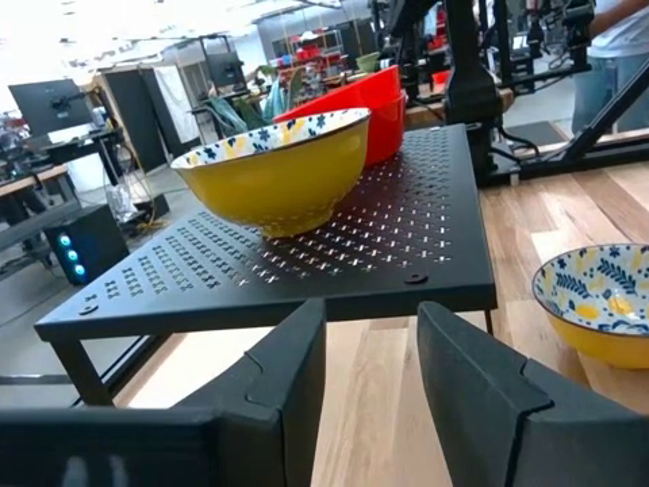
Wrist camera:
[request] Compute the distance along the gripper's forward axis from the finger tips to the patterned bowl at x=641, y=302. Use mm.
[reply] Approximately 208 millimetres.
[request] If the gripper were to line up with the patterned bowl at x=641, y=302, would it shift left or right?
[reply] Looks like right.
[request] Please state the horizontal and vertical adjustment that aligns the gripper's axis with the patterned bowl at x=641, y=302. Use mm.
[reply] It's 224 millimetres to the right and 100 millimetres down in the gripper's frame.
